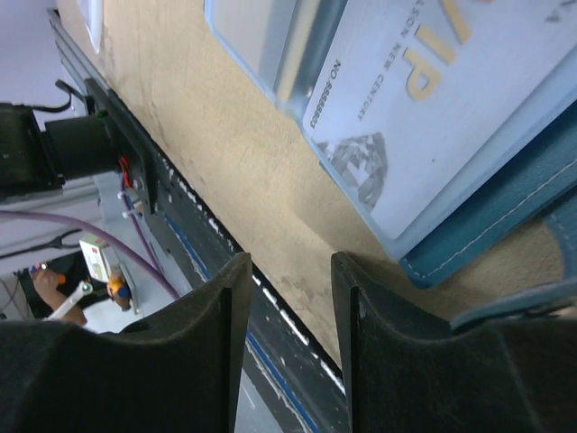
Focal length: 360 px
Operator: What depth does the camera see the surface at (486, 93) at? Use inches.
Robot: about 2.9 inches
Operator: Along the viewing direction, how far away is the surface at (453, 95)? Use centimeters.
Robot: about 7.9 centimeters
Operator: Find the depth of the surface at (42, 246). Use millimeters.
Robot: about 911 millimeters
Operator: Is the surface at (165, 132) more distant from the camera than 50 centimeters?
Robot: no
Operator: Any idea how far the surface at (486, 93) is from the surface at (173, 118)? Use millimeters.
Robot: about 232 millimeters
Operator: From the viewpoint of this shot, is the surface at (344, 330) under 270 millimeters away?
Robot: yes
